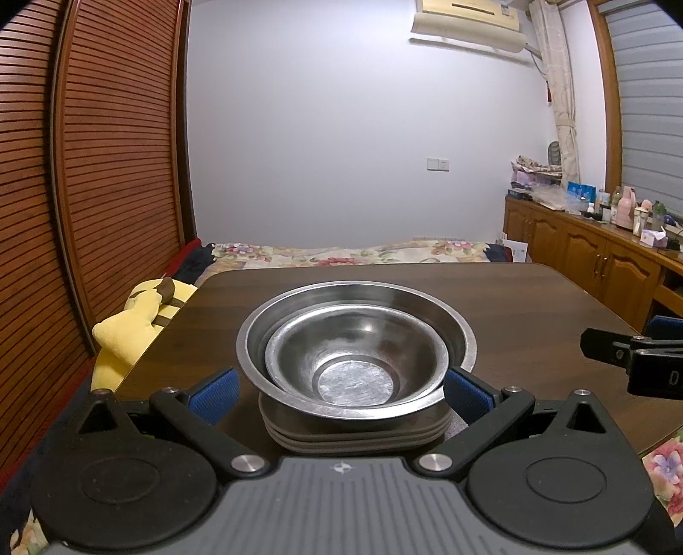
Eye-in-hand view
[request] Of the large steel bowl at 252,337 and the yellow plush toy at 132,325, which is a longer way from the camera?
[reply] The yellow plush toy
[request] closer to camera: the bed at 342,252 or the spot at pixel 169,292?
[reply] The spot at pixel 169,292
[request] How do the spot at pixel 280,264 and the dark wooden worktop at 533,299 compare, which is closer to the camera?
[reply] The dark wooden worktop at 533,299
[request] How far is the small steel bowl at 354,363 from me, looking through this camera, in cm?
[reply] 26.7 cm
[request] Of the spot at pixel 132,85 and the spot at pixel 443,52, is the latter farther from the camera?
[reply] Yep
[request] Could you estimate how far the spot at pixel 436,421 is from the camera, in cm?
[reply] 19.3 cm
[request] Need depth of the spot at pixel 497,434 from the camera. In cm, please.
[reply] 7.1 cm
